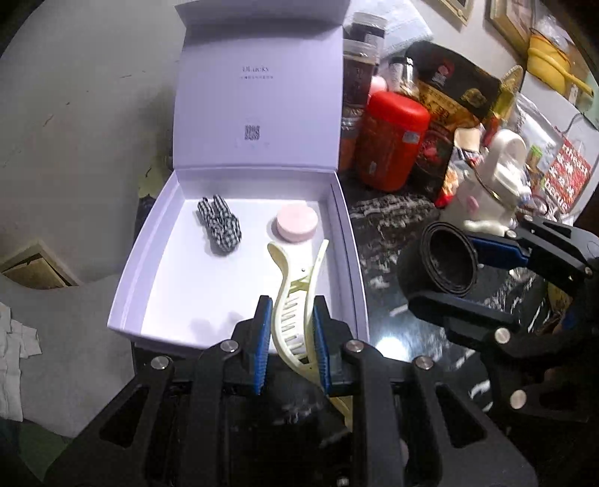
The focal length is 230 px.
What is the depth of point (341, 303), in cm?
22.5
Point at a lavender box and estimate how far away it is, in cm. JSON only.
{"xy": [258, 99], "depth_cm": 24.9}
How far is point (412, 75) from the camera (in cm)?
28.5
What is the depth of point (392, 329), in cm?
21.8
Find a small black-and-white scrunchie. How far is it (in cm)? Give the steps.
Pixel: (221, 222)
Opposite edges: (208, 229), (234, 215)
Span in the image = sqrt((234 - 208)^2 + (229 - 215)^2) = 30 px
Physical span: about 3.5 cm
Distance from the camera = focal length * physical span / span in the image = 230 * 3.5 / 30 = 26.8 cm
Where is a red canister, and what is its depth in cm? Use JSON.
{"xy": [396, 122], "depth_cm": 26.7}
